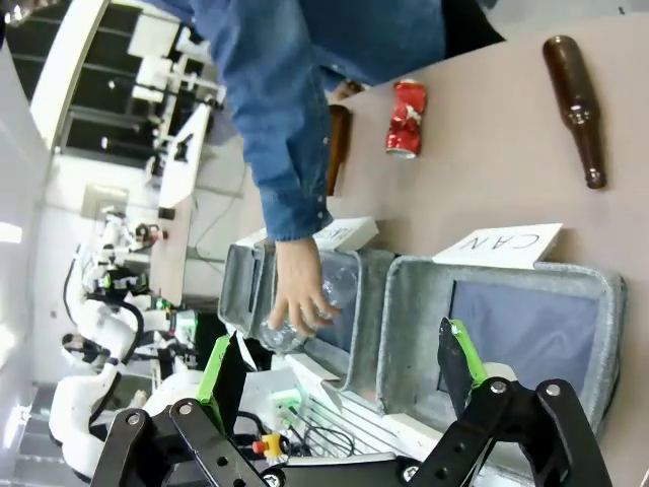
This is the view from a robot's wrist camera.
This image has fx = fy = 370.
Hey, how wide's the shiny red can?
Roughly 50 mm
